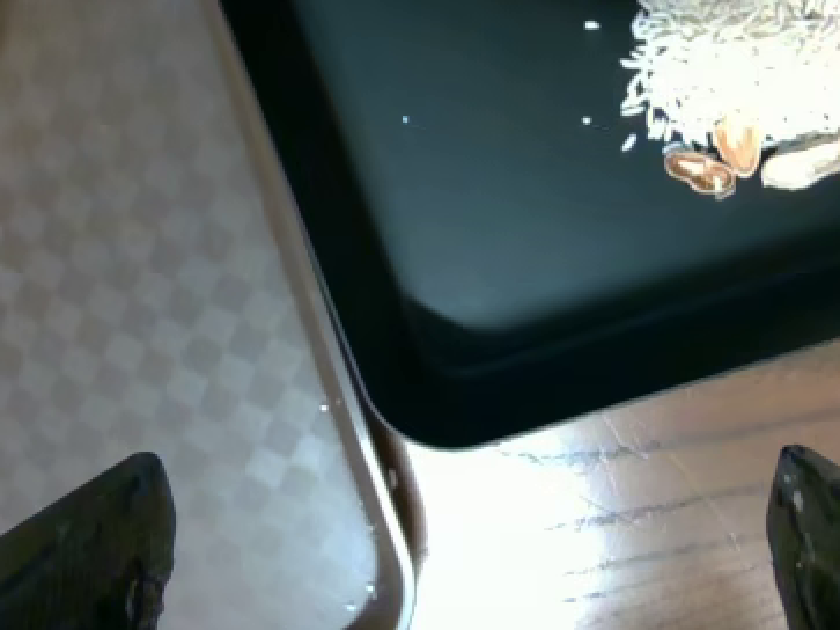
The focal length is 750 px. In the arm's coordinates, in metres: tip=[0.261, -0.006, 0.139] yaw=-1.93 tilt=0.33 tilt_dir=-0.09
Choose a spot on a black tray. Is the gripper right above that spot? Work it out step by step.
Black tray: pixel (551, 288)
Where the gripper would land: (500, 300)
Error right in the picture ≈ 0.016 m
Error up in the picture ≈ 0.005 m
Picture right, in the arm's axes = (cos(yaw), sin(yaw)) = (cos(-1.93), sin(-1.93)) = (-0.352, -0.936)
Picture up, in the arm's axes = (-sin(yaw), cos(yaw)) = (0.936, -0.352)
Move = error right · picture right + error up · picture up = 0.016 · (-0.352, -0.936) + 0.005 · (0.936, -0.352) = (-0.001, -0.017) m
New position = tip + move = (0.261, -0.006) + (-0.001, -0.017) = (0.260, -0.023) m
Distance to move = √((-0.001)² + (-0.017)²) = 0.017 m
Lined up (within 0.02 m)? 0.017 < 0.02, so yes
